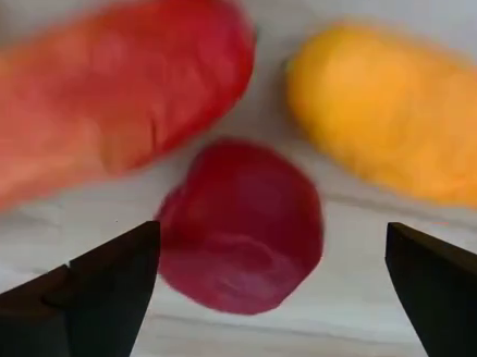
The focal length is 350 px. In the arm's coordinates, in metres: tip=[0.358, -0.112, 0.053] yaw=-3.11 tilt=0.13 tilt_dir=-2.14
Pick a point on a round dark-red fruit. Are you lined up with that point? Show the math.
Round dark-red fruit: pixel (240, 228)
Spot straight below the gripper: (273, 232)
Error right in the picture: about -0.010 m
Error up in the picture: about 0.001 m
Picture right, in the arm's axes = (cos(yaw), sin(yaw)) = (cos(-3.11), sin(-3.11)) = (-1.000, -0.032)
Picture up, in the arm's axes = (-sin(yaw), cos(yaw)) = (0.032, -1.000)
Move = error right * picture right + error up * picture up = -0.010 * (-1.000, -0.032) + 0.001 * (0.032, -1.000) = (0.010, -0.001) m
Target = tip + move = (0.358, -0.112) + (0.010, -0.001) = (0.368, -0.113) m
Distance to move = sqrt(0.010^2 + (-0.001)^2) = 0.010 m
Lined up (within 0.02 m)? 0.010 < 0.02, so yes
